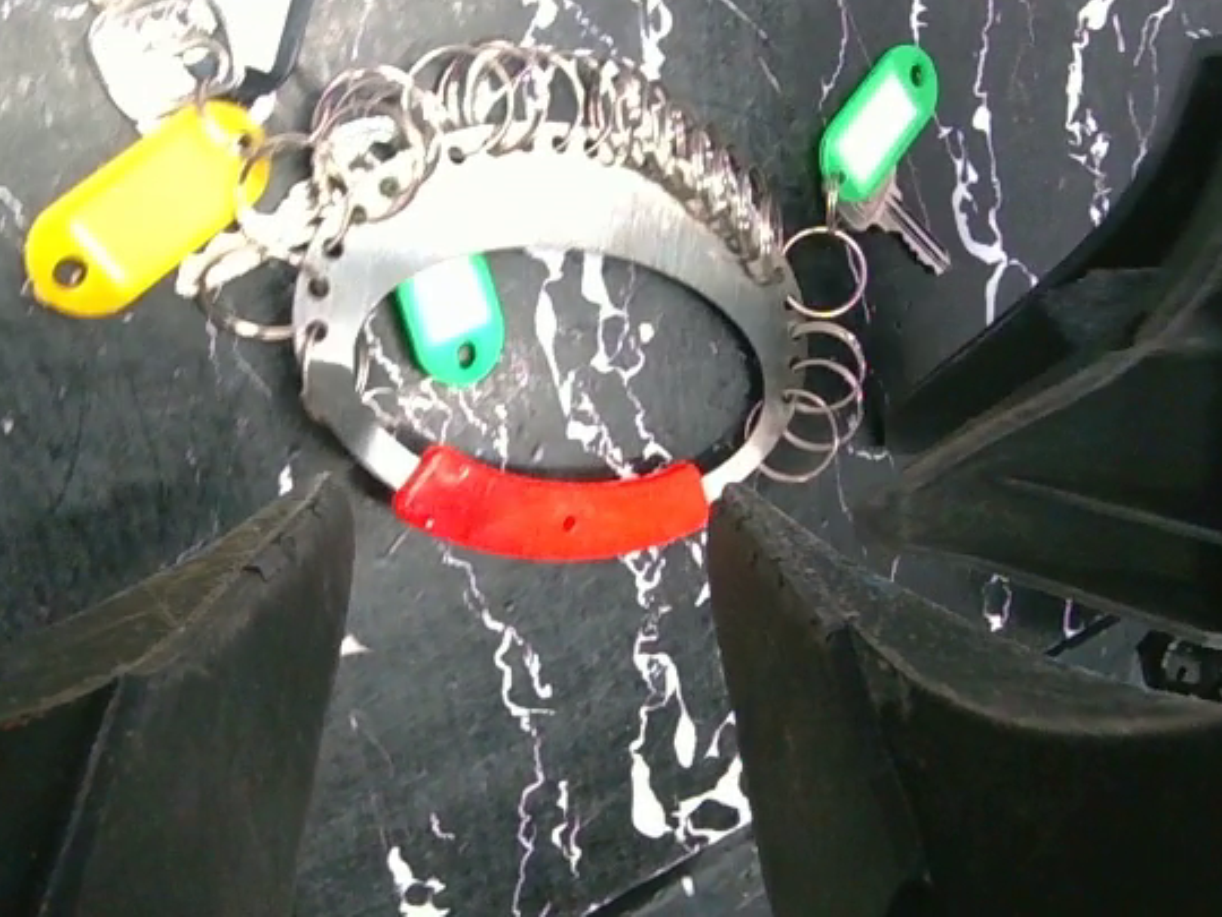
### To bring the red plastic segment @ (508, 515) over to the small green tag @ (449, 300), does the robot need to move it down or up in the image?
up

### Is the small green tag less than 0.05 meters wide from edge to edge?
Yes

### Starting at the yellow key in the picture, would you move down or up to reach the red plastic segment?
down

